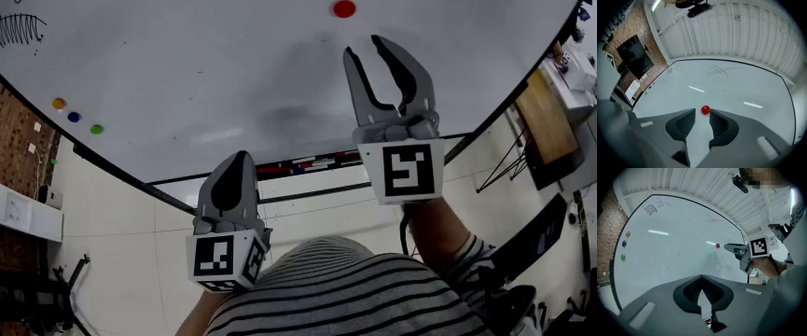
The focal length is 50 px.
From the look of it, the magnet @ (718, 245) is 0.307 meters from the camera.
Comparing pixel (730, 236) with pixel (697, 252), the object at greater depth is pixel (730, 236).
From the look of it, pixel (663, 233) is 0.186 meters from the camera.
Looking through the camera, pixel (657, 232) is about 0.174 meters away.
In this photo, of pixel (740, 267) and pixel (661, 277), the one closer to the camera is pixel (661, 277).
